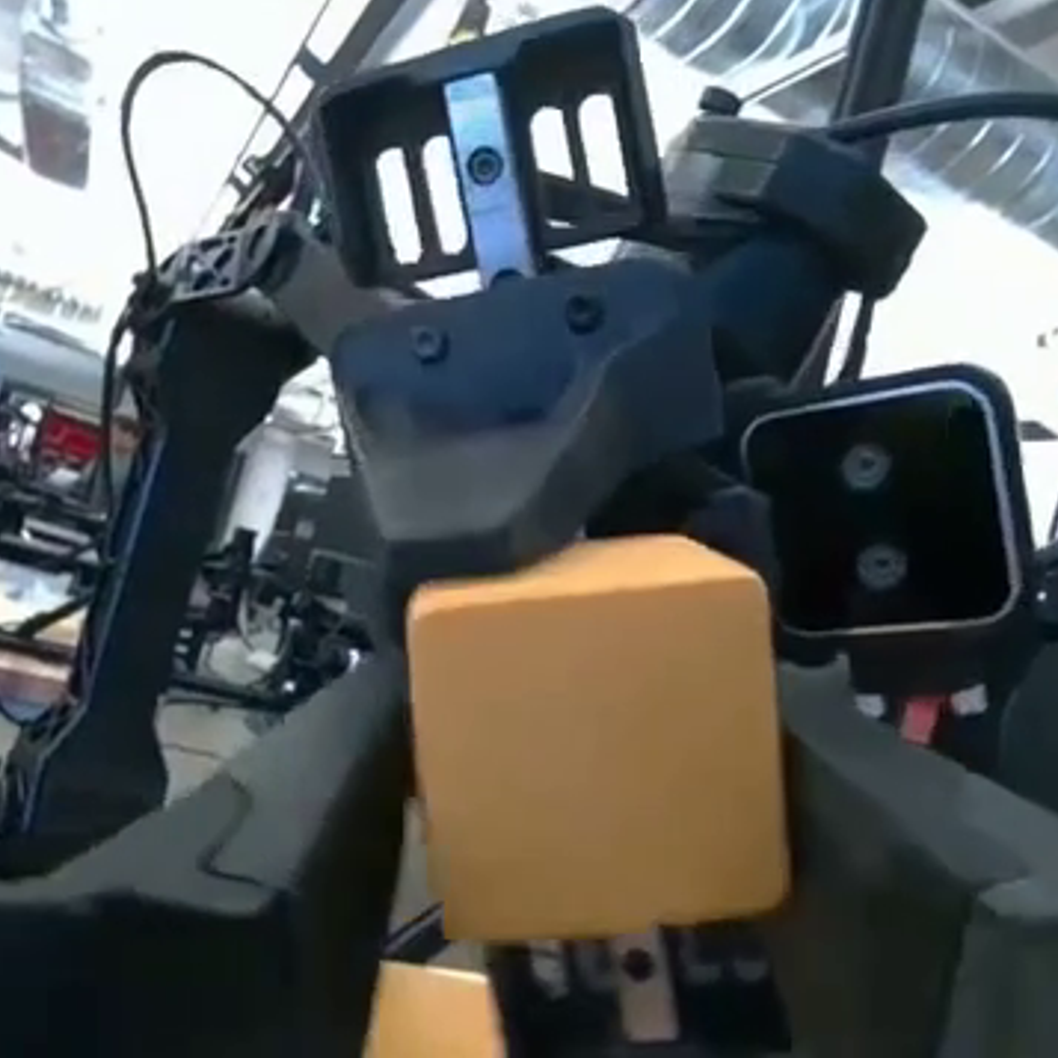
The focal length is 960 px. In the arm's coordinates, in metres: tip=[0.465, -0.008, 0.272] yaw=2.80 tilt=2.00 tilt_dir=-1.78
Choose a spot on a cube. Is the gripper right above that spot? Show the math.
Cube: pixel (597, 733)
Going straight down, the gripper lands at: (569, 700)
Gap right in the image ≈ 0.000 m
Gap up in the image ≈ -0.027 m
Image right, in the arm's axes = (cos(yaw), sin(yaw)) = (cos(2.80), sin(2.80)) = (-0.942, 0.335)
Image up, in the arm's axes = (-sin(yaw), cos(yaw)) = (-0.335, -0.942)
Move = gap right · image right + gap up · image up = 0.000 · (-0.942, 0.335) + (-0.027) · (-0.335, -0.942) = (0.009, 0.025) m
New position = tip + move = (0.465, -0.008) + (0.009, 0.025) = (0.474, 0.017) m
Length of the move = √(0.009² + 0.025²) = 0.027 m
Lined up (within 0.02 m)? 0.027 ≥ 0.02, so no
